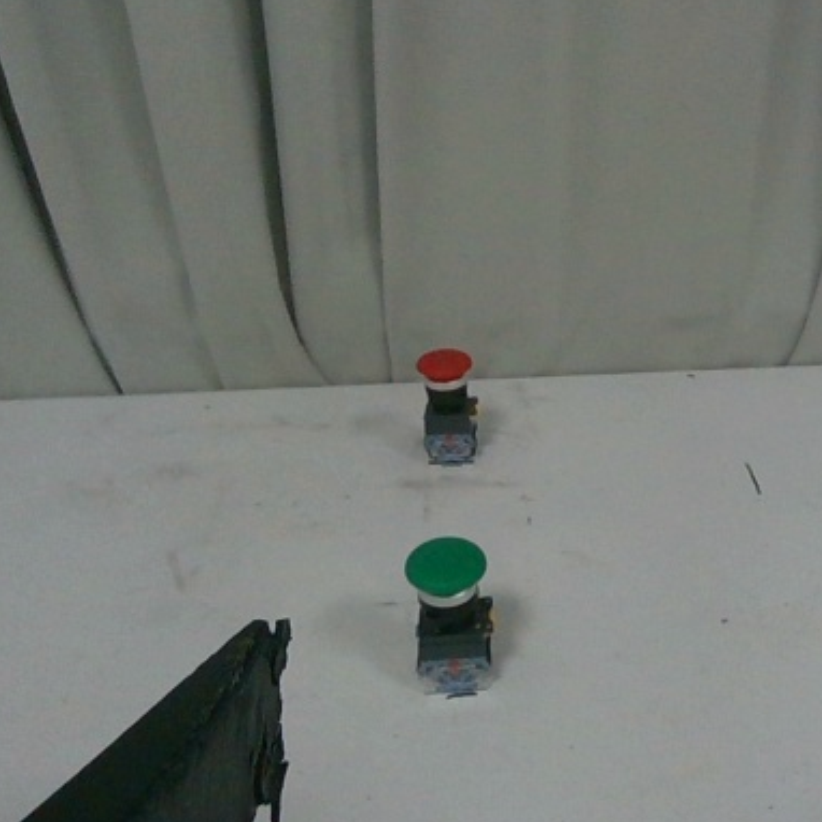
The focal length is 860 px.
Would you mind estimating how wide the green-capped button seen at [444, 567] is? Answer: It's about 3.8 cm across.
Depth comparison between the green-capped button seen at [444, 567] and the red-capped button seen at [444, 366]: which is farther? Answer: The more distant is the red-capped button.
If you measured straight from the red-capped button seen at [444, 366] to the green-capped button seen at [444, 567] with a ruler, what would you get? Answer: Just about 20.7 cm.
